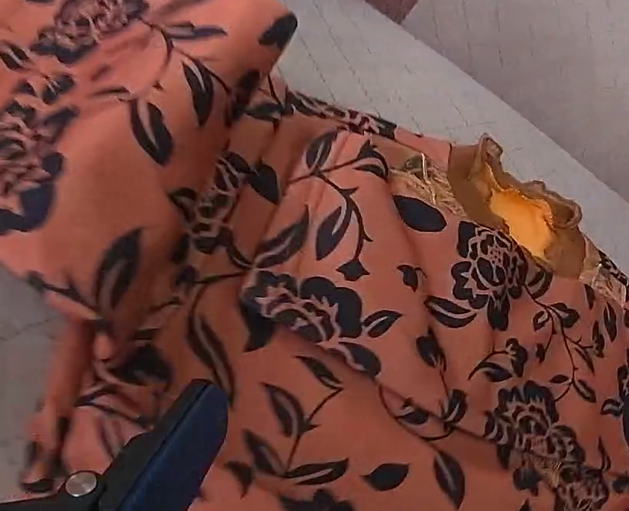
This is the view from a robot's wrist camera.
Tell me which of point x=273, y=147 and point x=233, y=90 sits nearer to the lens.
point x=233, y=90
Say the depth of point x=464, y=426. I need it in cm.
23
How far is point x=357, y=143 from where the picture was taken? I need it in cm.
25
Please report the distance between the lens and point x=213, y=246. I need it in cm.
21
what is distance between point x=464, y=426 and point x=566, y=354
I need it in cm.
11
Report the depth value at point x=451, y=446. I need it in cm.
22
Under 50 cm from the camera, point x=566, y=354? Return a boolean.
True
